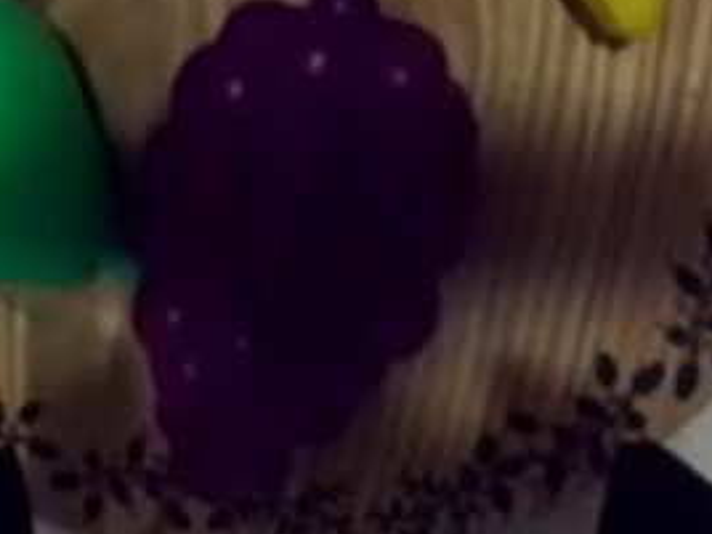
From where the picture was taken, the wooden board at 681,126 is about 0.232 meters away.
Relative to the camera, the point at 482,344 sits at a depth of 0.254 meters.
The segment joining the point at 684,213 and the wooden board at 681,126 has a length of 0.021 meters.
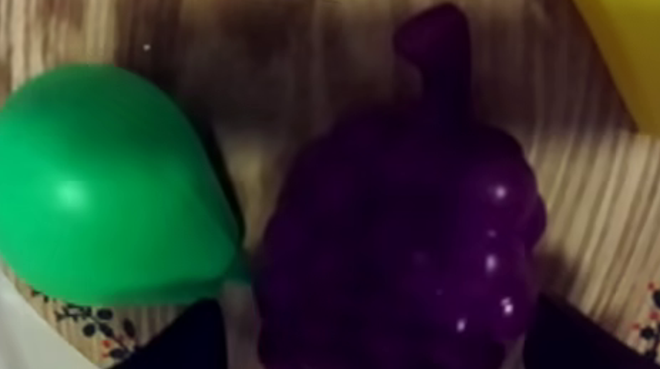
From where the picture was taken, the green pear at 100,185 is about 0.123 meters away.
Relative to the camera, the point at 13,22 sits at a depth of 0.172 meters.
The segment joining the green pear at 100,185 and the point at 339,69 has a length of 0.077 meters.
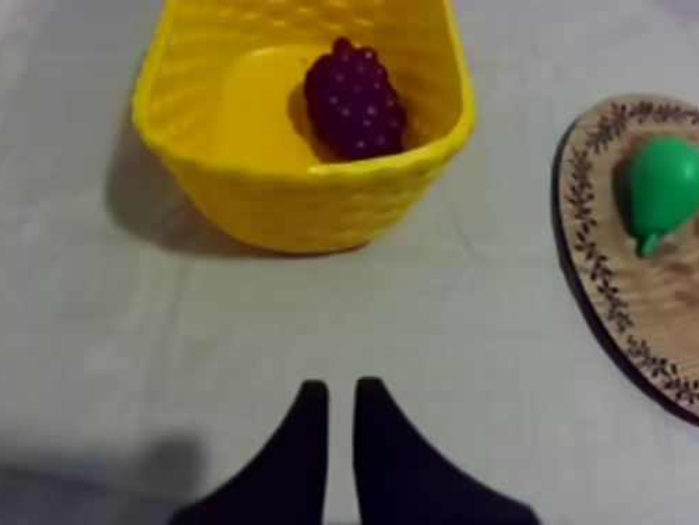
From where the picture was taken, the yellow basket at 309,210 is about 0.289 meters away.
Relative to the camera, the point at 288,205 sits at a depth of 0.284 meters.
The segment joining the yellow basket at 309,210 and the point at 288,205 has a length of 0.012 meters.
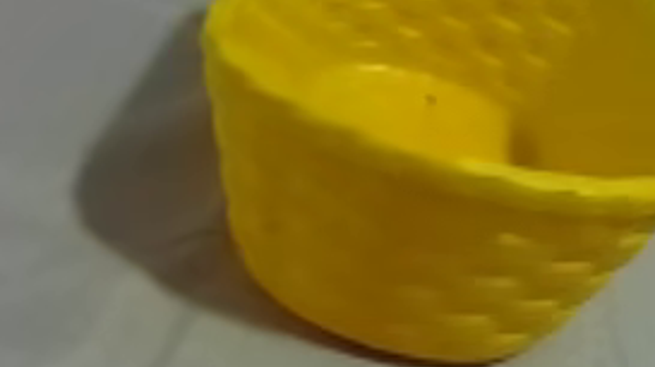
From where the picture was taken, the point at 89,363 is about 0.341 meters away.
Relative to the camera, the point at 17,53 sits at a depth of 0.493 meters.
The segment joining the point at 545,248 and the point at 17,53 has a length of 0.322 meters.
